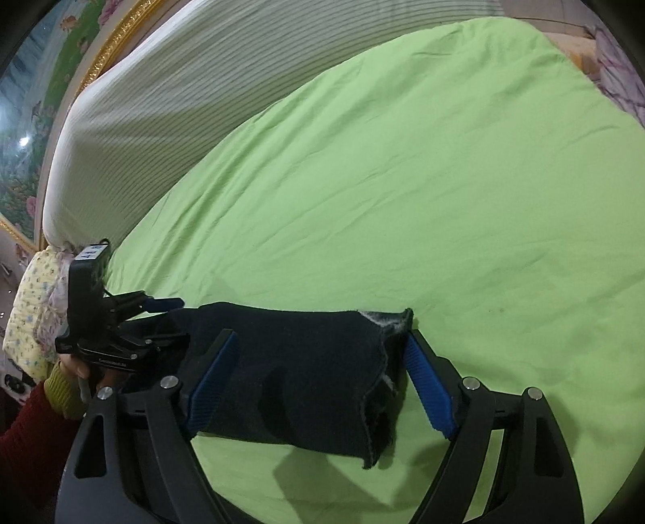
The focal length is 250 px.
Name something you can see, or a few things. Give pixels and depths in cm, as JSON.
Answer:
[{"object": "pants", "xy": [306, 362], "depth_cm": 13.2}, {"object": "striped headboard", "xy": [202, 81], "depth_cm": 30.9}, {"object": "sheet", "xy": [444, 181], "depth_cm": 16.0}]

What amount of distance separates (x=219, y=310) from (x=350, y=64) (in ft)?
1.238

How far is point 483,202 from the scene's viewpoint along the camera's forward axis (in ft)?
0.448

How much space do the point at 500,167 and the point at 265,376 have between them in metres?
0.219

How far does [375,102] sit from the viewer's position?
0.772 feet

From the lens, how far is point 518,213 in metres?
0.119

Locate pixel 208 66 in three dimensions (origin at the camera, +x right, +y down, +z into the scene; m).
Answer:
(-0.194, -0.345, 0.292)

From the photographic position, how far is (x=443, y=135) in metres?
0.176

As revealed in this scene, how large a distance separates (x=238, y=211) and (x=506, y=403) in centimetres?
31.5

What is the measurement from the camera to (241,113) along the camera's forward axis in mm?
368

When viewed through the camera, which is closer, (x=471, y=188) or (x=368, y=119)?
(x=471, y=188)

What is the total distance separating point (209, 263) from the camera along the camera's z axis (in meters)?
0.290

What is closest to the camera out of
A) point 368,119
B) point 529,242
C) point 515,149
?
point 529,242

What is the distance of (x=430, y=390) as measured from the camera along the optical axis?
7.6 centimetres

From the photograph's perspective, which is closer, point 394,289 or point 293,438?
point 293,438

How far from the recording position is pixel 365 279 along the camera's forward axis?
16.4 cm

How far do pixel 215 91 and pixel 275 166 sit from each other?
8.96 inches

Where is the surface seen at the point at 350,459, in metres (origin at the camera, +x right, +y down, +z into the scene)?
(0.018, 0.115, 0.113)
